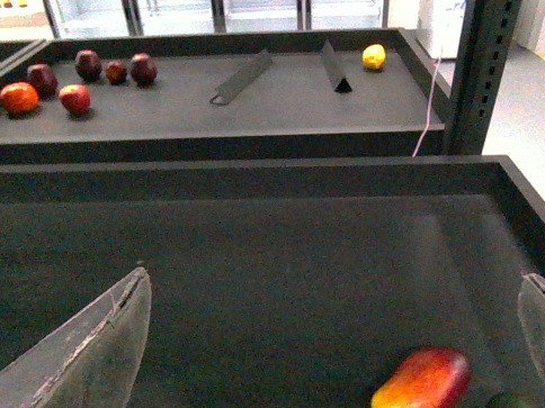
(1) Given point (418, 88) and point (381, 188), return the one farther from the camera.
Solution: point (418, 88)
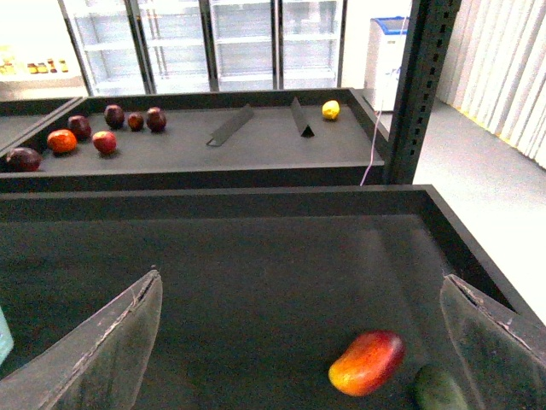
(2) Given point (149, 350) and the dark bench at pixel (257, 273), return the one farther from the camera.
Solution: dark bench at pixel (257, 273)
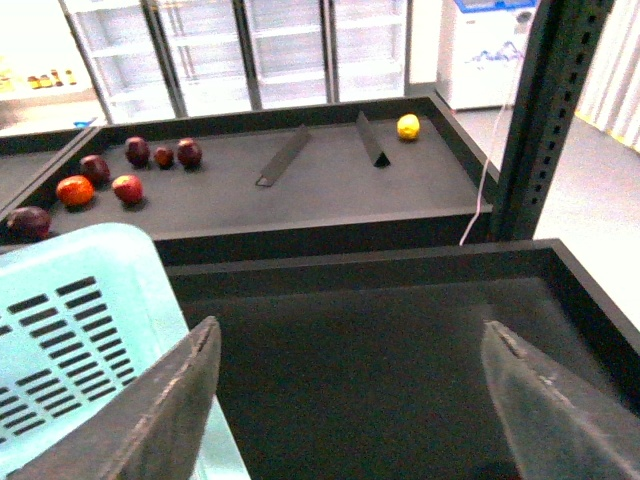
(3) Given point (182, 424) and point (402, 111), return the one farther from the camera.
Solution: point (402, 111)
